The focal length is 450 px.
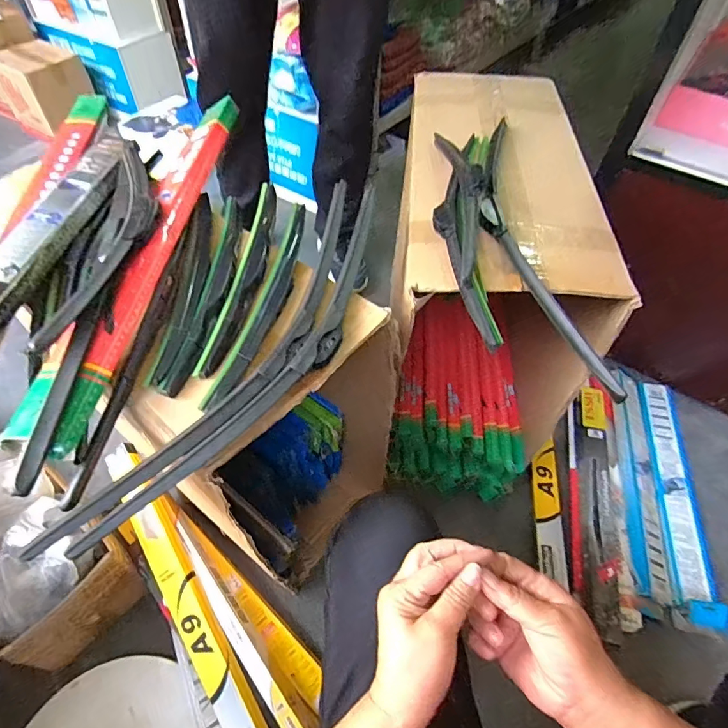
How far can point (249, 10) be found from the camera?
95.3 cm

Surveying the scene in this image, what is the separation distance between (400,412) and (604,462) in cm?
44.7

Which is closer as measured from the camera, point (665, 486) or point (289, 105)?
point (665, 486)

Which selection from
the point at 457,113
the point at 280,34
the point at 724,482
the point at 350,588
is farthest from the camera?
the point at 280,34

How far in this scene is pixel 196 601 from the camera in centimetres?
68.3

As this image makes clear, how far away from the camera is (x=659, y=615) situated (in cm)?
78.6

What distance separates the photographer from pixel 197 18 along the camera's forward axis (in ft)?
3.128

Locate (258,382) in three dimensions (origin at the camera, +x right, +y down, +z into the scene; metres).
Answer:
(-0.109, 0.022, 0.456)

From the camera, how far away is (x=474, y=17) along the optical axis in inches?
79.00

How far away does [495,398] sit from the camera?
0.977m

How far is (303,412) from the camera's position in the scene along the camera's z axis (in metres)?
0.804

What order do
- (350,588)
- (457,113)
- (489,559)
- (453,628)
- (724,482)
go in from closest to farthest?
(453,628) < (489,559) < (350,588) < (457,113) < (724,482)

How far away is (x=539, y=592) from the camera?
0.321 m

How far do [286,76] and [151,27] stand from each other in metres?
0.899

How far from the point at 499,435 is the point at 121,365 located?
0.704 meters

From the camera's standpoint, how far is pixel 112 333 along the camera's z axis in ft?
1.519

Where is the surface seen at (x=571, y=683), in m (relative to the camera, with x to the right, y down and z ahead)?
(0.135, 0.209, 0.278)

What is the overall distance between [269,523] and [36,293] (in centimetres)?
44.0

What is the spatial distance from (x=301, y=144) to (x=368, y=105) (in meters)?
0.464

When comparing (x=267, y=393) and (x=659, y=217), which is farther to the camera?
(x=659, y=217)

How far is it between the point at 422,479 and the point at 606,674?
0.640 meters

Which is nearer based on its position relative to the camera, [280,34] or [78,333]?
[78,333]

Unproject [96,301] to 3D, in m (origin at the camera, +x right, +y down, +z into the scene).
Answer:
(-0.285, -0.063, 0.472)
